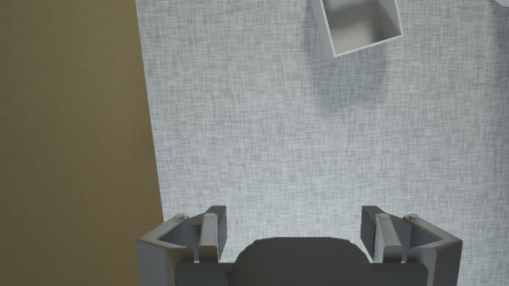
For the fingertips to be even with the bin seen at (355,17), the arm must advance 14 inches.
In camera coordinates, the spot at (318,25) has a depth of 19 inches.
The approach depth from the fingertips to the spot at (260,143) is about 14 inches.
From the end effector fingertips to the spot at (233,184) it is 15 inches.
